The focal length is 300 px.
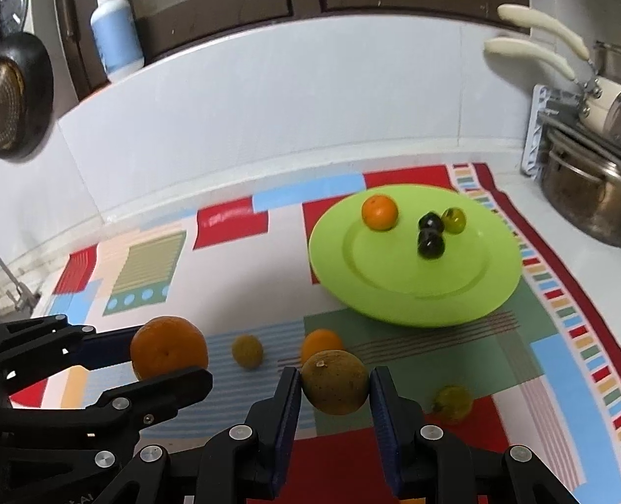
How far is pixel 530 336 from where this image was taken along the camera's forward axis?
0.20 metres

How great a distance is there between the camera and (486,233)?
0.962 ft

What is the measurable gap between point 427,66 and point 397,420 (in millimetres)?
421

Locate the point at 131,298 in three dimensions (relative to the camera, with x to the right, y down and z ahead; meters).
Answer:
(-0.229, 0.050, 0.335)

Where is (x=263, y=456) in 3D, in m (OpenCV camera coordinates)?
(-0.014, 0.054, 0.067)

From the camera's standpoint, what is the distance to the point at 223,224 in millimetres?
406

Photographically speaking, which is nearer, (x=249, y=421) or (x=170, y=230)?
(x=249, y=421)

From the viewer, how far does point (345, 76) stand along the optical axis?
0.35m

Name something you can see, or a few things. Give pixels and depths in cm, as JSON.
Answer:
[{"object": "green plate", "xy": [488, 290], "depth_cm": 23.3}, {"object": "brownish-yellow round fruit", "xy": [336, 381], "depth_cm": 10.4}, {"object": "green fruit", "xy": [452, 401], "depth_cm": 16.2}, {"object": "small brownish fruit", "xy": [247, 350], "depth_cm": 22.6}]

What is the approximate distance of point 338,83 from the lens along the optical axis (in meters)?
0.35

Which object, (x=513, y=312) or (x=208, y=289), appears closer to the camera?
(x=513, y=312)

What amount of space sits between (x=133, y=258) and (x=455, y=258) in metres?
0.43

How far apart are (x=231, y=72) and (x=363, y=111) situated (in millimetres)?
182

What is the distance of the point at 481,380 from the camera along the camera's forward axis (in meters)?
0.19

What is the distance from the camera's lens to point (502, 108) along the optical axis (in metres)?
0.37

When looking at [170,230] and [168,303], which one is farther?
[170,230]

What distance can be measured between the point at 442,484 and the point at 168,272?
0.38 m

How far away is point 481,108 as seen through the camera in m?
0.37
